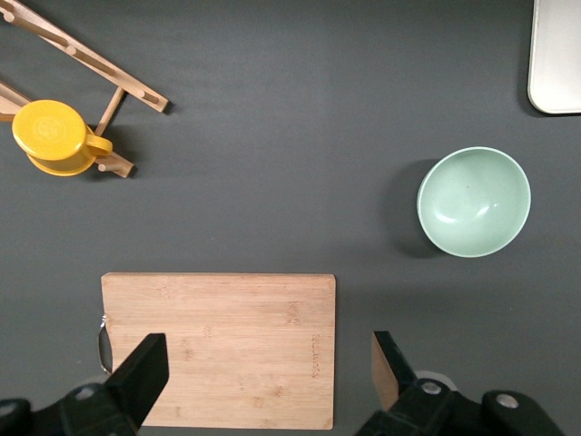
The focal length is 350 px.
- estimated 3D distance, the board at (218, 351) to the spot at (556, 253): 0.493 metres
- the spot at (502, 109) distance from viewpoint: 0.453 metres
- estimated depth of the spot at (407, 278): 0.494 metres
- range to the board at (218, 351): 0.507 metres
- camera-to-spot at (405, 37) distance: 0.443 metres
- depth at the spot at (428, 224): 0.458 metres
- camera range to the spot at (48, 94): 0.468 metres
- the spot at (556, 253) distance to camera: 0.481 metres
